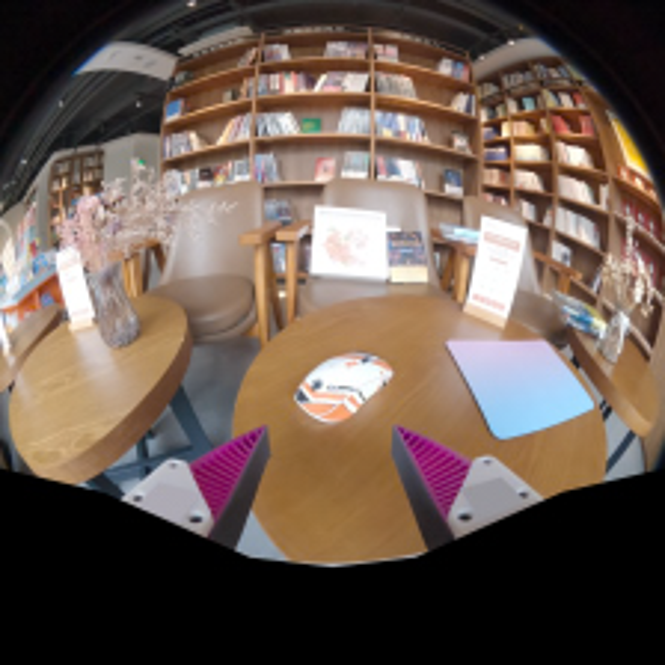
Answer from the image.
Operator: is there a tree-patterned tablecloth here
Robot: nope
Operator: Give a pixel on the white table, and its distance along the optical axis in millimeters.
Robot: I can't tell, because I don't see any white table.
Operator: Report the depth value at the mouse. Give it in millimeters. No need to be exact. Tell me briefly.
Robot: Estimated at 273 mm.
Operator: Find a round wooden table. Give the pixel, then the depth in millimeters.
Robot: (x=283, y=446), 239 mm
